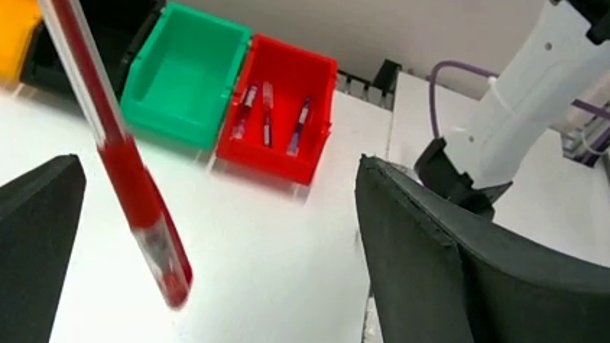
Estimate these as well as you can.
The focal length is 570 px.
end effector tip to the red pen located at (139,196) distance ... 0.027 m.
